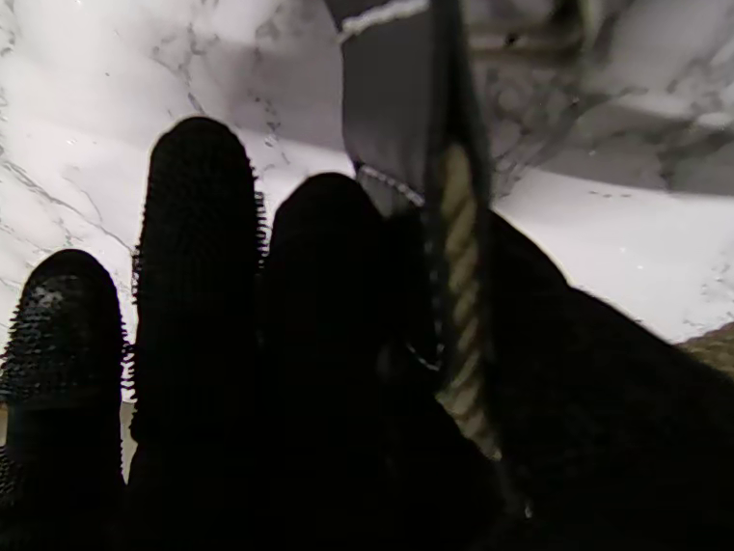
From the viewpoint of this photo, the point at (70, 34) is 11 cm away.
From the look of it, the point at (142, 117) is 13 cm from the camera.
The camera depth at the point at (229, 1) is 10 cm.
The point at (33, 156) and the point at (279, 55) differ in depth, and the closer of them is the point at (279, 55).
Looking through the camera, the point at (667, 41) is about 10 cm away.
The camera depth at the point at (49, 143) is 14 cm.
